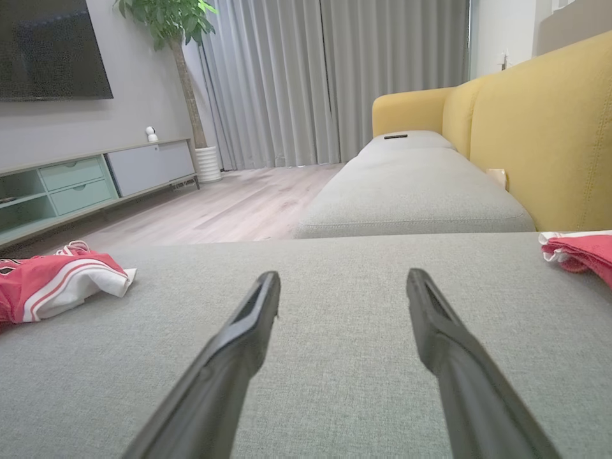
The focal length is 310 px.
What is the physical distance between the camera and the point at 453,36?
328.2 centimetres

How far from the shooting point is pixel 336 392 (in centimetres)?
22.3

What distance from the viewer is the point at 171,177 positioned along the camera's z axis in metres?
3.03

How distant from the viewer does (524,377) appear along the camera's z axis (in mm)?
203

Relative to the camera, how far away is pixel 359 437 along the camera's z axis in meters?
0.19

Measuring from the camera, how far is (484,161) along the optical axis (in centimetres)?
121.3

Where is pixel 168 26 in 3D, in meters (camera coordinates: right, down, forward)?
(-1.304, -1.937, 3.243)

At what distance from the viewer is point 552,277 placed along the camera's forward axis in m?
0.31

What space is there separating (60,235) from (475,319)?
2.77m

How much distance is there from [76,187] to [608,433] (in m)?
2.67

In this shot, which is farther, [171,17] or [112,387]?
[171,17]

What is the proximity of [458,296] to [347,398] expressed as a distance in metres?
0.16

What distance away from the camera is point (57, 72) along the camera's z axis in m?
2.38

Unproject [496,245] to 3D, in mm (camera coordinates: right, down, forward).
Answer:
(265, 21, 409)

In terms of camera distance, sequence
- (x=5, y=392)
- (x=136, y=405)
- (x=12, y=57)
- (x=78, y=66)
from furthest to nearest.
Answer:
1. (x=78, y=66)
2. (x=12, y=57)
3. (x=5, y=392)
4. (x=136, y=405)

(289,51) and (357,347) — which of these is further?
(289,51)

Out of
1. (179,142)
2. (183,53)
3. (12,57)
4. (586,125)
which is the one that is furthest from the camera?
(183,53)

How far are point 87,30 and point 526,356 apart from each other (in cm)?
342.3

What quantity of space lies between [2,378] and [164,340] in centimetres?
16.1

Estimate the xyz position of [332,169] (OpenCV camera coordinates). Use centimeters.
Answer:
(30.2, -66.5, 356.9)

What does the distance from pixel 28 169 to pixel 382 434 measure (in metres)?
2.47

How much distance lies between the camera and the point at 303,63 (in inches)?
149.24

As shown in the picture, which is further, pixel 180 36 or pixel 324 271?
pixel 180 36
